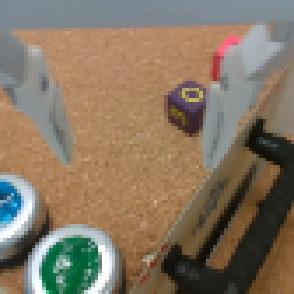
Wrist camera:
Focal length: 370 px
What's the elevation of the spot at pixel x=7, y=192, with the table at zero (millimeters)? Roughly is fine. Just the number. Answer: 43
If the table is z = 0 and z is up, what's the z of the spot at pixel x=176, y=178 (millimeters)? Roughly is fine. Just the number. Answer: 0
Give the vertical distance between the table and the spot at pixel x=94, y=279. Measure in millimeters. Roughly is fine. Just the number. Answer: 40
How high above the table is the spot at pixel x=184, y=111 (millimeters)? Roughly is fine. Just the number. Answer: 30
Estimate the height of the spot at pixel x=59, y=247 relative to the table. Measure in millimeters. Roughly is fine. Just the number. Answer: 43
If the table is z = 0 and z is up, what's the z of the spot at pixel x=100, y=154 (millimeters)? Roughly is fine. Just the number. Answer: 0
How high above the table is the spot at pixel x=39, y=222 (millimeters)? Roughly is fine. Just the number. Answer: 24
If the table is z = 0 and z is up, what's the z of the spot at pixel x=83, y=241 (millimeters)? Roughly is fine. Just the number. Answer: 41
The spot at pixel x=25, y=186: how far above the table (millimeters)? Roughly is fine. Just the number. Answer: 38
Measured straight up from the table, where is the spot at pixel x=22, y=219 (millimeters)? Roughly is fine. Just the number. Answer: 37
